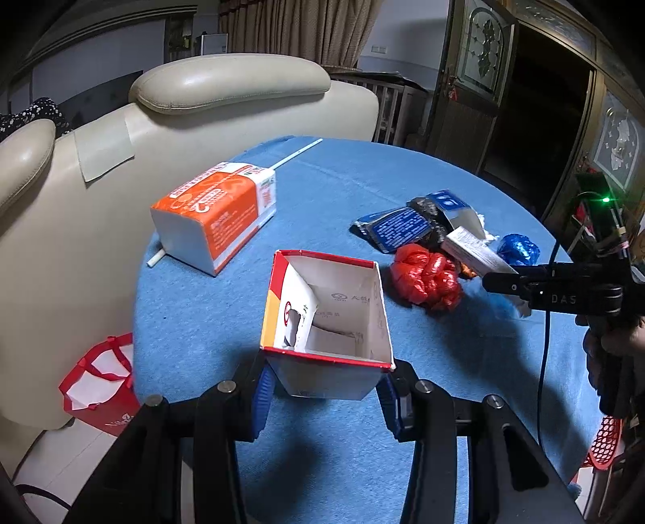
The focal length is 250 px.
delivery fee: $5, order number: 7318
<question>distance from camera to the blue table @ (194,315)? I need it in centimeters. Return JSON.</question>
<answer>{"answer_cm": 20.8}</answer>
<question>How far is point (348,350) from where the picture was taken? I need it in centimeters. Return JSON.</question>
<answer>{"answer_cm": 13.7}</answer>
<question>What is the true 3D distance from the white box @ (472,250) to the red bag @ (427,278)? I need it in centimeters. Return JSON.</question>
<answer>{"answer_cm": 5.6}</answer>
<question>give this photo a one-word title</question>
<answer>tabletop</answer>
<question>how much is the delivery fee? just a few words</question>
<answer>it's $5</answer>
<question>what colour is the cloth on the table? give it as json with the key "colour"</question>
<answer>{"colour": "blue"}</answer>
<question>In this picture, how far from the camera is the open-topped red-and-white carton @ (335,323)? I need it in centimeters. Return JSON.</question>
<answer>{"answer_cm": 13.9}</answer>
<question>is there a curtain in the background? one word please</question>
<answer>yes</answer>
